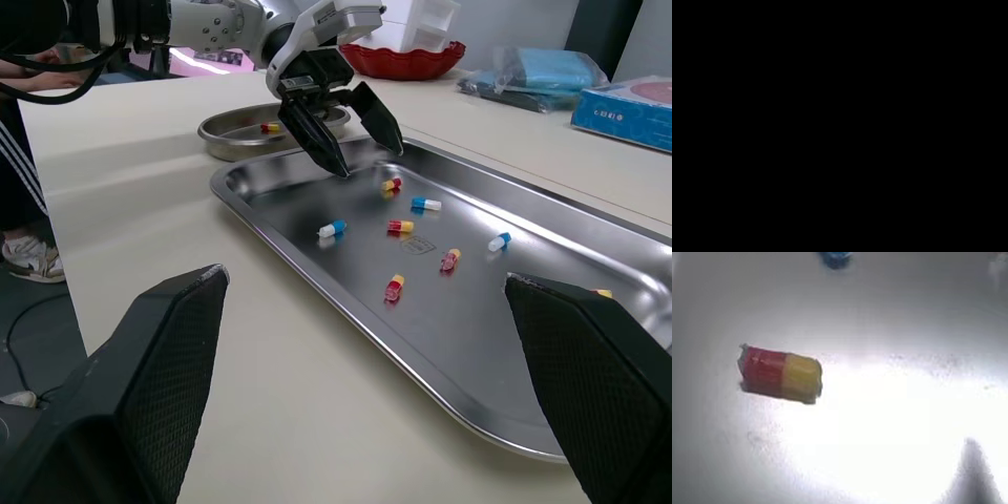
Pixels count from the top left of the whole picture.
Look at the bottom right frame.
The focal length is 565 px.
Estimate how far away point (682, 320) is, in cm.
13.6
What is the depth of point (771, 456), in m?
0.120
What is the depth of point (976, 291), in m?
0.139
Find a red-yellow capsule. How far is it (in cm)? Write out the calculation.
Position in the image: (780, 372)
Opposite edges: (738, 366), (821, 383)
Size in pixels = sqrt((821 - 738)**2 + (383 - 366)**2) = 85 px
Actual size ~ 1.9 cm
Distance = focal length * actual size / size in pixels = 565 * 1.9 / 85 = 12.6 cm
